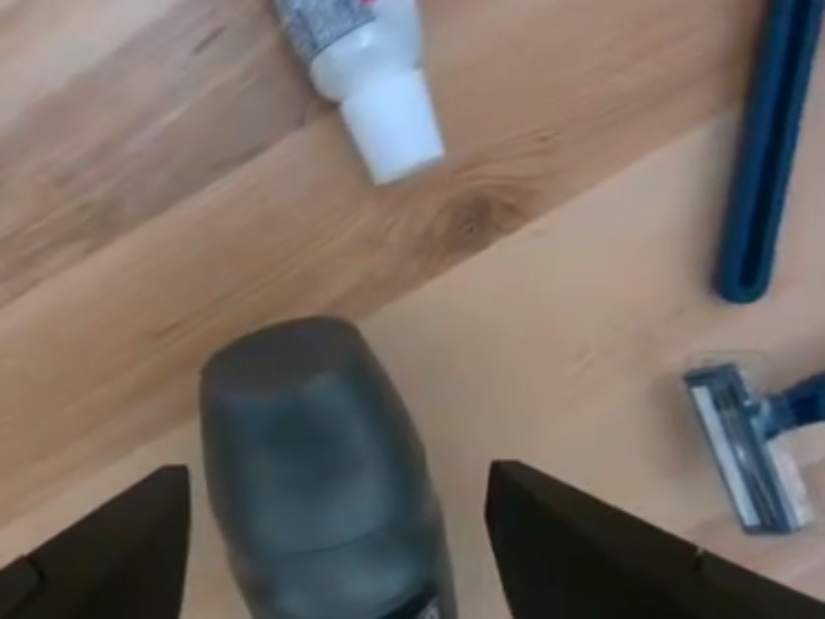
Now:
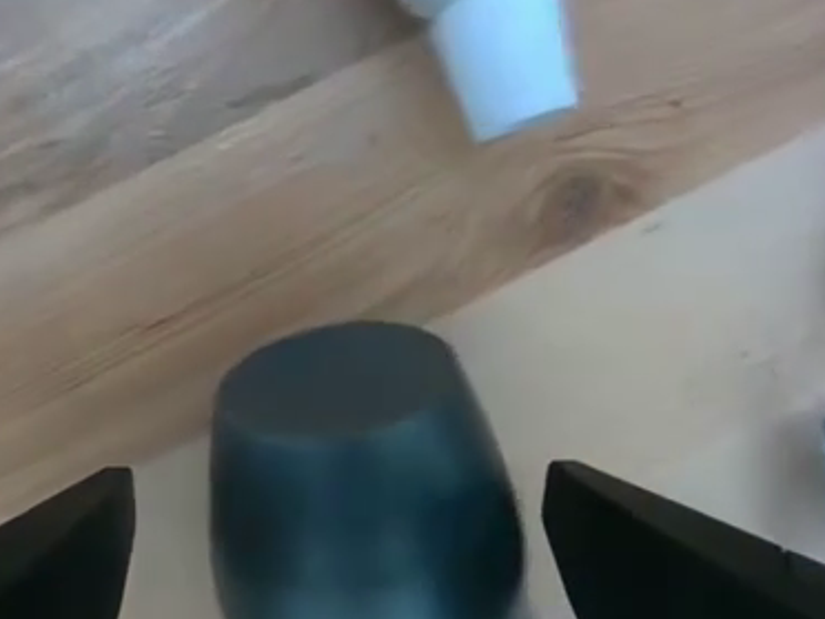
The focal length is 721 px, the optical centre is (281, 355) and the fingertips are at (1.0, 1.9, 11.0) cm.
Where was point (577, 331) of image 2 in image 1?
[486, 314]
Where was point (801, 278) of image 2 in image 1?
[663, 265]
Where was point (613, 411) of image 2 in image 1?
[520, 374]
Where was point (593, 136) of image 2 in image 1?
[481, 169]
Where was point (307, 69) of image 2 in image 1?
[261, 139]
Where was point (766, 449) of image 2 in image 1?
[646, 396]
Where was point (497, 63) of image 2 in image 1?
[384, 132]
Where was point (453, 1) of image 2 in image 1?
[348, 93]
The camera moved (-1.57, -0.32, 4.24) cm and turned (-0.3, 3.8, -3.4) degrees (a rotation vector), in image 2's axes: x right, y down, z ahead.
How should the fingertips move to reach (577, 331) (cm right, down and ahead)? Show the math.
Same point in image 1: (486, 314)
Lens distortion: small
With the camera's turn undone = (486, 314) rotated by (0.3, -3.8, 3.4) degrees = (437, 322)
Parallax in x = 437 - 577 = -140 px
Pixels from centre = 437 - 281 = 156 px
Depth = (focal length × move right - pixels from centre × move ahead) / parallax = (721 × (-1.57) - 156 × 4.24) / (-140) = (-1131.97 - 661.44) / (-140) = -1793.41 / (-140) = 12.8 cm
Right of the camera = (x - centre x) × depth / focal length = (577 - 281) × 12.8 / 721 = 5.3 cm
Down from the camera = (y - centre y) × depth / focal length = (331 - 355) × 12.8 / 721 = -0.4 cm
From the fingertips = (right, down, depth) - fingertips = (5.3, -0.4, 12.8) - (1.0, 1.9, 11.0) = (4.3, -2.3, 1.8) cm
Between the fingers? no
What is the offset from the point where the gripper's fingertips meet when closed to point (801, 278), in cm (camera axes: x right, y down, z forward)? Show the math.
Same point in image 1: (663, 265)
Lens distortion: small
With the camera's turn undone = (663, 265) rotated by (0.3, -3.8, 3.4) degrees = (609, 285)
Parallax in x = 609 - 801 = -192 px
Pixels from centre = 609 - 281 = 328 px
Depth = (focal length × move right - pixels from centre × move ahead) / parallax = (721 × (-1.57) - 328 × 4.24) / (-192) = (-1131.97 - 1390.72) / (-192) = -2522.69 / (-192) = 13.1 cm
Right of the camera ≈ 9.6 cm
Down from the camera ≈ -1.4 cm
From the fingertips = (right, down, depth) - fingertips = (9.6, -1.4, 13.1) - (1.0, 1.9, 11.0) = (8.6, -3.3, 2.1) cm
Between the fingers? no
